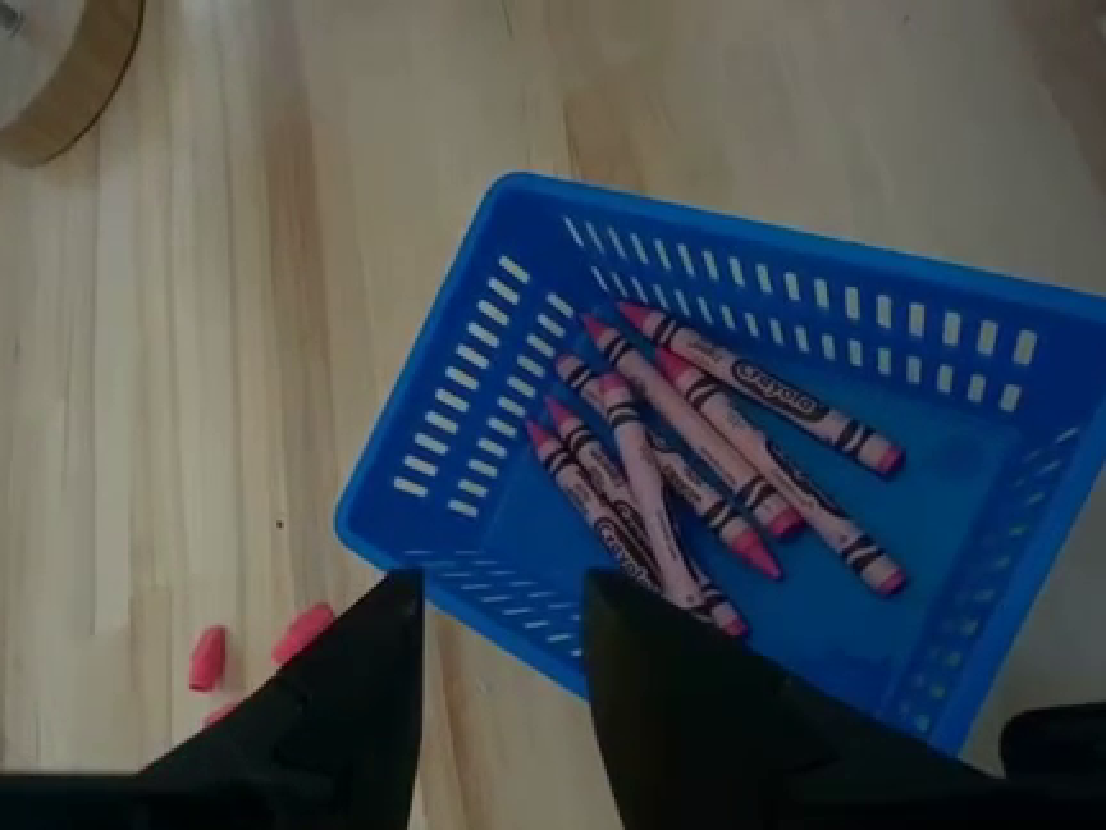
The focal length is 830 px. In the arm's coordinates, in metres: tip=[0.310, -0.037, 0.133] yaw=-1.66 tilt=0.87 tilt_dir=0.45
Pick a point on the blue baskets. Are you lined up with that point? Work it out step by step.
Blue baskets: at (948, 382)
Going straight down, the gripper lands at: (753, 695)
Error right in the image ≈ 0.059 m
Error up in the image ≈ 0.068 m
Image right, in the arm's axes = (cos(yaw), sin(yaw)) = (cos(-1.66), sin(-1.66)) = (-0.089, -0.996)
Image up, in the arm's axes = (-sin(yaw), cos(yaw)) = (0.996, -0.089)
Move = error right × image right + error up × image up = 0.059 × (-0.089, -0.996) + 0.068 × (0.996, -0.089) = (0.062, -0.065) m
Goal = tip + move = (0.310, -0.037) + (0.062, -0.065) = (0.372, -0.102) m
Distance to move = √(0.062² + (-0.065)²) = 0.090 m
Lined up (within 0.02 m)? 0.090 ≥ 0.02, so no
